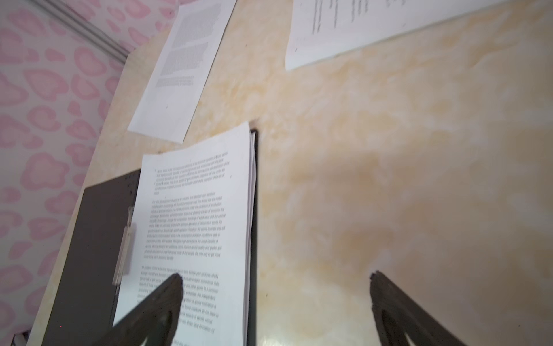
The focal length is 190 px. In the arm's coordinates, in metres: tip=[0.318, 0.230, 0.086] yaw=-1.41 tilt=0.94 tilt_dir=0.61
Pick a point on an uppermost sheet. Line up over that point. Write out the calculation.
Uppermost sheet: pixel (335, 26)
Going straight down, the gripper lands at: (321, 269)
Offset right in the picture ≈ 0.038 m
Offset up in the picture ≈ 0.230 m
Picture right, in the arm's axes = (cos(yaw), sin(yaw)) = (cos(-1.41), sin(-1.41)) = (0.160, -0.987)
Picture up, in the arm's axes = (-sin(yaw), cos(yaw)) = (0.987, 0.160)
Move = offset right * picture right + offset up * picture up = 0.038 * (0.160, -0.987) + 0.230 * (0.987, 0.160) = (0.233, -0.001) m
New position = tip + move = (0.318, 0.230) + (0.233, -0.001) = (0.551, 0.229) m
Length of the move = sqrt(0.233^2 + (-0.001)^2) = 0.233 m
Lined up to begin with (within 0.02 m)? 0.233 >= 0.02, so no
